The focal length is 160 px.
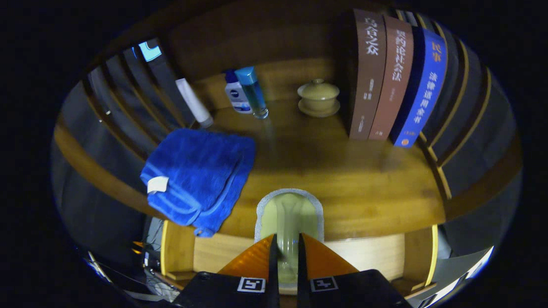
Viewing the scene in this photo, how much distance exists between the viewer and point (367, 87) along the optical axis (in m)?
0.175

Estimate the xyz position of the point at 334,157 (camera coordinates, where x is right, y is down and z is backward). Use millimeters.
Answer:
(99, 5, -255)

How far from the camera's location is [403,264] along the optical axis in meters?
0.166

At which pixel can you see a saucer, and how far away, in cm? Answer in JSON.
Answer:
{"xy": [320, 113], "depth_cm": 30.8}

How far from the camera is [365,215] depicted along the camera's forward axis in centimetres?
17.9

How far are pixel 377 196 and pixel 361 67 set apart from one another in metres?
0.204

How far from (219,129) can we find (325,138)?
245 mm

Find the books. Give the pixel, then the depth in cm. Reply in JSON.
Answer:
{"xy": [394, 78], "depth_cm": 14.6}

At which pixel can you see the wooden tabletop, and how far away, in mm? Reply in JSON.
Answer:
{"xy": [345, 178], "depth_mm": 225}

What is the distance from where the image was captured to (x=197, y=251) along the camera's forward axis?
30.0 centimetres

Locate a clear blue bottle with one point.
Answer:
(255, 91)

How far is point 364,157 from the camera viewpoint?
239 mm

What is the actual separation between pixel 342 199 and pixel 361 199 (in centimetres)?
2.8

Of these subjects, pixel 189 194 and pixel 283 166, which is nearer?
pixel 189 194

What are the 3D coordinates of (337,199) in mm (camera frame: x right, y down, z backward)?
(88, 72, -206)

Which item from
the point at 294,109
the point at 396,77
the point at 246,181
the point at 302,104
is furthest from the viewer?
the point at 294,109

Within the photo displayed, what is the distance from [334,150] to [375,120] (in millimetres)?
94

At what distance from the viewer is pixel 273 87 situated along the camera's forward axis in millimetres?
368

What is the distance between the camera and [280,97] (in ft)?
1.297

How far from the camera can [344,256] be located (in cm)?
22.2

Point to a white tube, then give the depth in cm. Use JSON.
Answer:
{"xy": [194, 103], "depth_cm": 33.6}

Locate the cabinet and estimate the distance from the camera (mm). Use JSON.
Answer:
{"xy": [364, 260], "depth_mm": 205}

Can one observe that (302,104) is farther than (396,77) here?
Yes
